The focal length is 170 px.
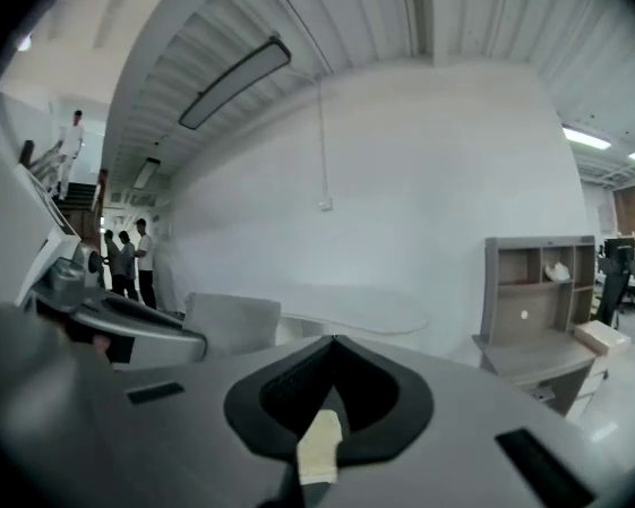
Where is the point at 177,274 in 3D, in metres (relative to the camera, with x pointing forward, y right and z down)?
(2.622, -2.502, 0.373)

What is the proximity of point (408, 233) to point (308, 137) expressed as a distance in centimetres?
112.5

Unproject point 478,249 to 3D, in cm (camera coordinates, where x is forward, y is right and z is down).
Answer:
(77.1, 95.3, -2.1)

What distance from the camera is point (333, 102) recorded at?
1.154 metres

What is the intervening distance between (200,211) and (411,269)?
2598 mm

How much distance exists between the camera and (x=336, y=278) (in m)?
1.213

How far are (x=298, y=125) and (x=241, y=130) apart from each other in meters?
0.894

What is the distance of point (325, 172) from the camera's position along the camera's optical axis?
1.222 meters

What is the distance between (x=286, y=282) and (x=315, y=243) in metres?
0.420

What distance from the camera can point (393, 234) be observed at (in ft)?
3.338

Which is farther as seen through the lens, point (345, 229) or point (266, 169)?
point (266, 169)

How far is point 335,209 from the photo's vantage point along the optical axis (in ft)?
3.932

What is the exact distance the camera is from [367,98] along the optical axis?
102.2 cm

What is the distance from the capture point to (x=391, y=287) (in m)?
1.033

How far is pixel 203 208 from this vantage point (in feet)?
6.911

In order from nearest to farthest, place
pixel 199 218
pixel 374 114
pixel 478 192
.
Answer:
pixel 478 192 < pixel 374 114 < pixel 199 218

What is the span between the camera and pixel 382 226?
3.439 feet

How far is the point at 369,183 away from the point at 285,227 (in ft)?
2.467

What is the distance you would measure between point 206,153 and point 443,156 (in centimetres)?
291.8

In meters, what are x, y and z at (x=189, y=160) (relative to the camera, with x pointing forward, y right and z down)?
(2.423, -2.273, -1.610)

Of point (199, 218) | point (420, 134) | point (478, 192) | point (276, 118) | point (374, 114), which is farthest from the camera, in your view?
point (199, 218)

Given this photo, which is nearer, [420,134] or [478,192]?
[478,192]

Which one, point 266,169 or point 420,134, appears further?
point 266,169
